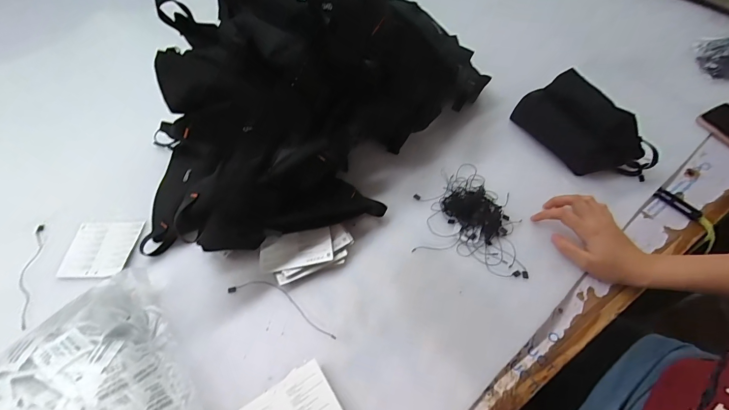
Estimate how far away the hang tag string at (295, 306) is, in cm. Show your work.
Endpoints: (227, 289), (336, 336)
True size ~ 15.7 cm
Apparent size = sqrt((336 - 227)**2 + (336 - 289)**2) = 119 px
Focal length ~ 360 px
Depth = focal length * true size / apparent size = 360 * 15.7 / 119 = 47.5 cm
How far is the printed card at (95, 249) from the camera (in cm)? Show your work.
Endpoints: (56, 275), (144, 221)
True size ~ 15.4 cm
Apparent size = sqrt((144 - 56)**2 + (275 - 221)**2) = 103 px
Depth = focal length * true size / apparent size = 360 * 15.4 / 103 = 53.8 cm
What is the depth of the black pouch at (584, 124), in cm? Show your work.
Endpoints: (535, 89), (644, 180)
True size ~ 22.6 cm
Apparent size = sqrt((644 - 535)**2 + (180 - 89)**2) = 142 px
Depth = focal length * true size / apparent size = 360 * 22.6 / 142 = 57.3 cm
